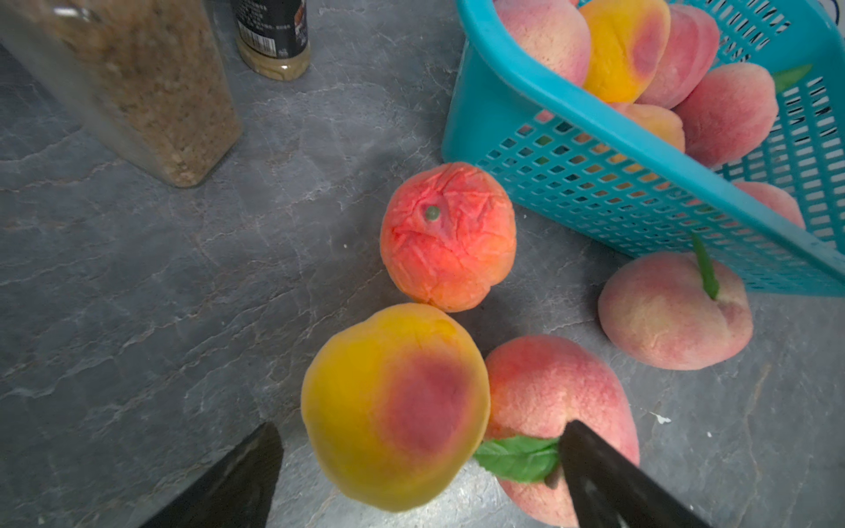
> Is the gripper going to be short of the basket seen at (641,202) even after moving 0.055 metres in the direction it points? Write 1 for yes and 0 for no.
1
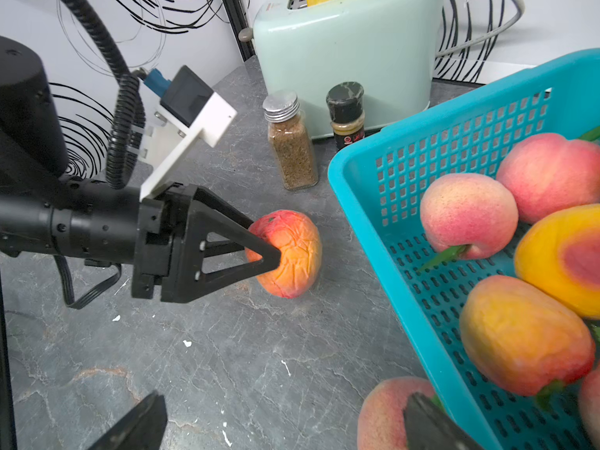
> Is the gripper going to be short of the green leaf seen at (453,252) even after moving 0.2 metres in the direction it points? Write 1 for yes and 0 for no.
0
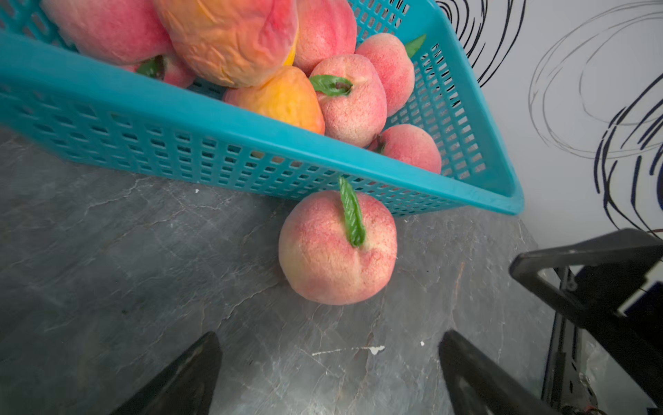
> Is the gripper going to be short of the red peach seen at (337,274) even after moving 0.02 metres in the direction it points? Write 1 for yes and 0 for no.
1
